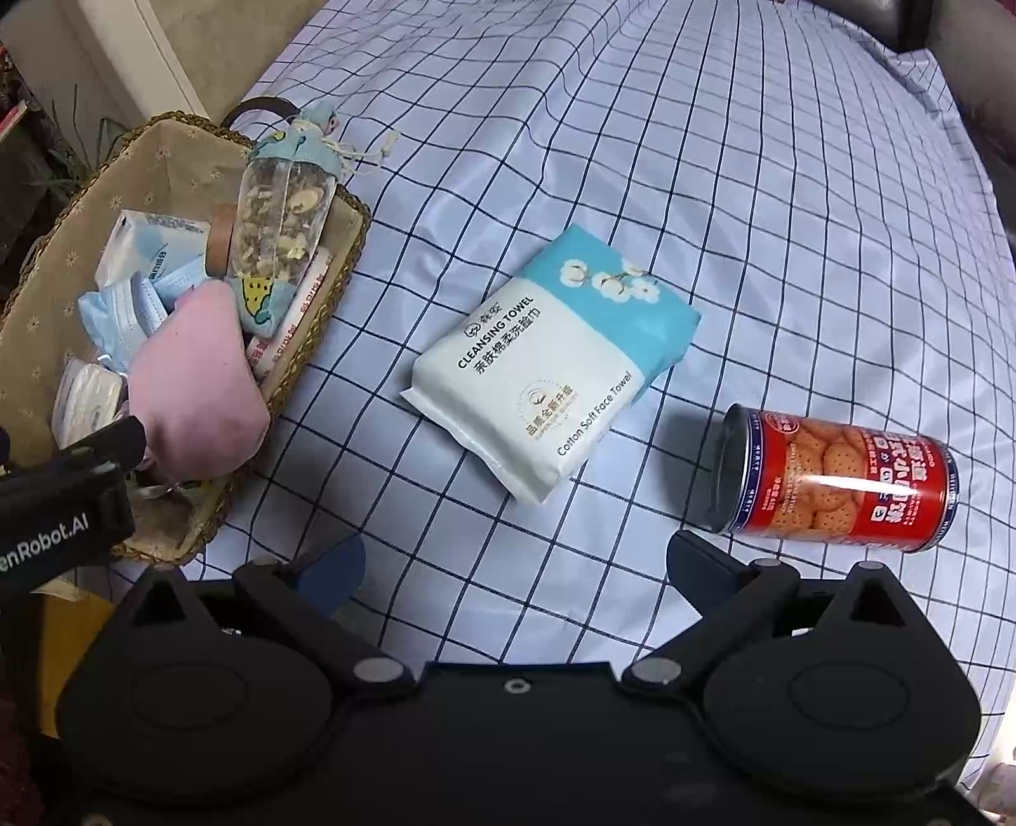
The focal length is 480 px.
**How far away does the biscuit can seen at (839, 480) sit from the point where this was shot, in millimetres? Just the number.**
206

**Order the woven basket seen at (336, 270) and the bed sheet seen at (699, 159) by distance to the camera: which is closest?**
woven basket

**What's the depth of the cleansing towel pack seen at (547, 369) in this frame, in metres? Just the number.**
0.245

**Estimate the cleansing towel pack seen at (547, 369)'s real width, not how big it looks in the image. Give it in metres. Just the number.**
0.096

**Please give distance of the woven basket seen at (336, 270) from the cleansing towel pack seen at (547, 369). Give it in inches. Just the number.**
5.0

